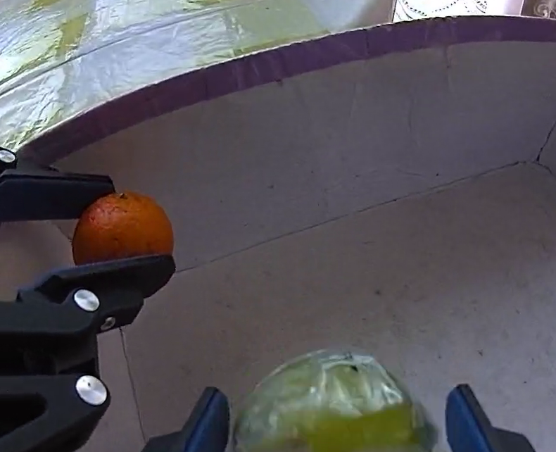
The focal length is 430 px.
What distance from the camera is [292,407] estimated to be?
95mm

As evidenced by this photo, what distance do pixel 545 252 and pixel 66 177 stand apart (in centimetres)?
24.8

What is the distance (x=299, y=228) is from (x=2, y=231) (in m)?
0.16

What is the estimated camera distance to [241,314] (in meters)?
0.22

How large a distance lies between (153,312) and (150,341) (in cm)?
1.7

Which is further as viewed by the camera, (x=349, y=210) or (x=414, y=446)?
(x=349, y=210)

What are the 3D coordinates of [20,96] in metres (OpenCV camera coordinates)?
(-0.127, -0.067, 0.179)

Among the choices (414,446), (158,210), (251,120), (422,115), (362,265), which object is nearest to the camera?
(414,446)

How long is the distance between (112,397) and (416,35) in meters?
0.22

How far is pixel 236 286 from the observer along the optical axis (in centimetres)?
22.8

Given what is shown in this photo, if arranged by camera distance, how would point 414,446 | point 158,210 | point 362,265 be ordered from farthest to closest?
point 362,265
point 158,210
point 414,446

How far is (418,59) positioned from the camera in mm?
177

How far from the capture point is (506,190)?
0.25 m

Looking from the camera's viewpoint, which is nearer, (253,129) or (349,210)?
(253,129)

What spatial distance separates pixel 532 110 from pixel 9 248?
0.890 feet

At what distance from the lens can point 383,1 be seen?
190mm

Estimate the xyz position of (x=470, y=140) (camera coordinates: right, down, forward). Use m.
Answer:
(0.108, -0.052, 0.229)

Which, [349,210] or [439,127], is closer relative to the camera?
[439,127]

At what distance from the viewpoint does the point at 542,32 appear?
17.4 centimetres

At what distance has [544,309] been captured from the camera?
0.657ft

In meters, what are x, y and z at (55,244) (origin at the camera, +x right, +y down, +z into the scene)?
(-0.097, 0.005, 0.170)

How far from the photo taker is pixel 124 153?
0.534ft

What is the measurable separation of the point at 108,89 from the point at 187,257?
9.9cm
